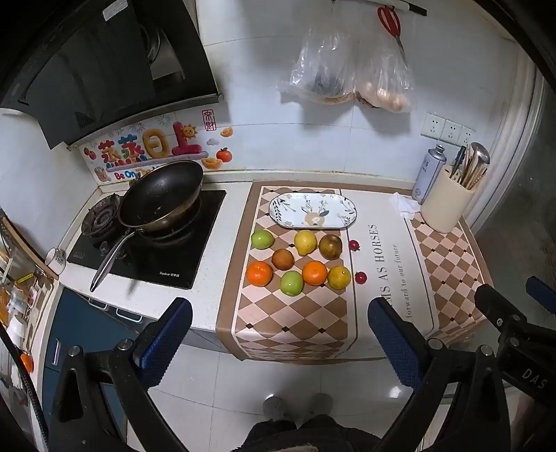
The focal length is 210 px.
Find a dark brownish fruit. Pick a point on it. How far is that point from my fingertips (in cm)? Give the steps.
Where the fingertips would meet: at (279, 291), depth: about 13.1 cm
Dark brownish fruit: at (330, 247), depth: about 52.7 cm
Ahead = object depth - fingertip depth = 52.7 - 13.1 = 39.6 cm
Right of the fingertips: about 12.8 cm
Down from the fingertips: about -0.7 cm
Distance = sqrt(ahead^2 + right^2 + down^2) = sqrt(39.6^2 + 12.8^2 + (-0.7)^2) = 41.6 cm
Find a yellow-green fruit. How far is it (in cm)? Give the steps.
Pixel: (338, 276)
Edges: (339, 265), (339, 290)
Apparent size = 290 - 265 = 25 px
True size: about 5.8 cm
Distance = focal length * true size / apparent size = 210 * 5.8 / 25 = 48.7 cm
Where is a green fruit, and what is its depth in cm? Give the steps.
Pixel: (262, 239)
Edges: (251, 239), (274, 239)
Apparent size = 274 - 251 = 23 px
True size: about 6.3 cm
Distance = focal length * true size / apparent size = 210 * 6.3 / 23 = 57.5 cm
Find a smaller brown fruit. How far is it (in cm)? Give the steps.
Pixel: (283, 259)
Edges: (275, 267), (290, 252)
Apparent size = sqrt((290 - 275)^2 + (267 - 252)^2) = 21 px
True size: about 5.3 cm
Distance = focal length * true size / apparent size = 210 * 5.3 / 21 = 53.0 cm
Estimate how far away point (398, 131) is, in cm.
57.6
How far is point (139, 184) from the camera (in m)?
0.624
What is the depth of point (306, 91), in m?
0.426
